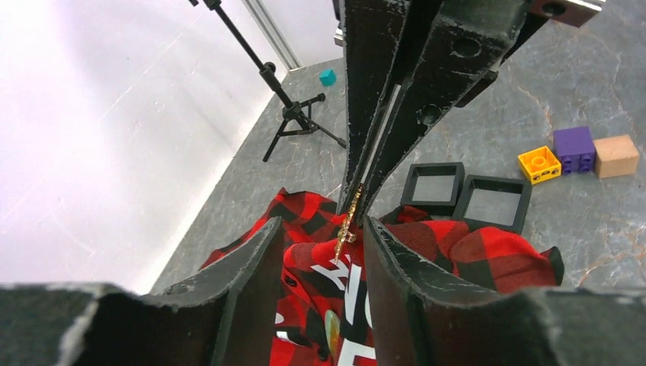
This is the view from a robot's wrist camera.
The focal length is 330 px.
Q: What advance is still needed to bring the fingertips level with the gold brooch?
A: The approach depth from the fingertips to the gold brooch is about 7 millimeters.
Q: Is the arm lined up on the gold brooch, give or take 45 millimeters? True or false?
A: True
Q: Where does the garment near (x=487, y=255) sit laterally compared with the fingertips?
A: The lateral shift required before the jaws line up with the garment is 113 millimeters to the right.
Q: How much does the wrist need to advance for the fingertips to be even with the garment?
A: The fingertips would come level with the garment after a forward move of 25 millimeters.
